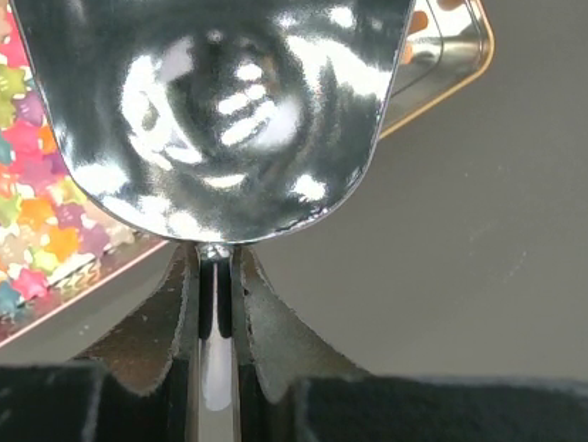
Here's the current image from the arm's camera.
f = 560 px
> Say the depth of the spot at pixel <418, 361>.
approx. 45.6 cm
> Let me know the depth of the spot at pixel <320, 148>.
approx. 10.4 cm
> I'd like to know which is nearer the camera: the spot at pixel <551, 108> or the spot at pixel <240, 164>.
the spot at pixel <240, 164>
> What depth does the camera see the spot at pixel <131, 249> at?
approx. 32.6 cm
> how far away is the spot at pixel <377, 2> from the spot at pixel <320, 148>
approx. 2.8 cm
> I need to know if the spot at pixel <377, 2> is closer than 20 cm to the camera. Yes or no?
yes
